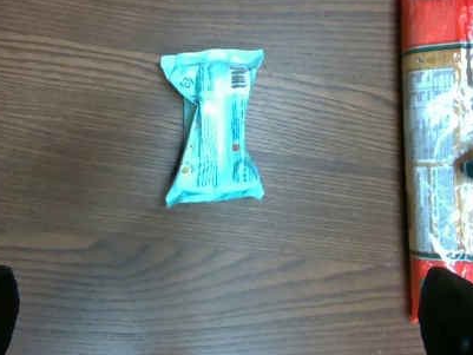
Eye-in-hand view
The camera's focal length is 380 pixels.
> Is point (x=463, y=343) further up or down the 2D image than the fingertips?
down
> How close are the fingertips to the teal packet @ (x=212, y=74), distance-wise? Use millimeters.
229 mm
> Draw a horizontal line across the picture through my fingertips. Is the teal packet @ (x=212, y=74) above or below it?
above
